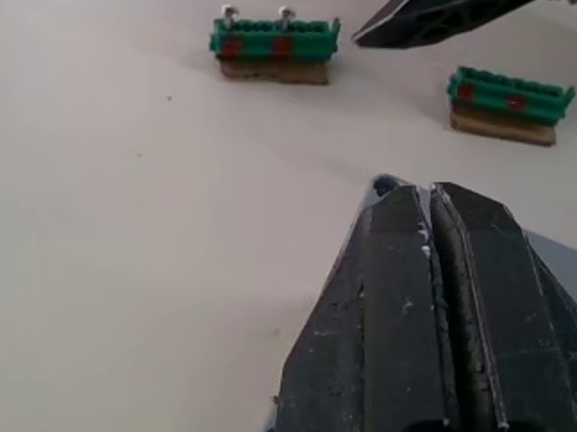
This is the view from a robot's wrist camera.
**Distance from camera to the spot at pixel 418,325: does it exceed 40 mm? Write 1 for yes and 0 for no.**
1

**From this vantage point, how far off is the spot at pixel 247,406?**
173 mm

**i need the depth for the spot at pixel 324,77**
251 mm

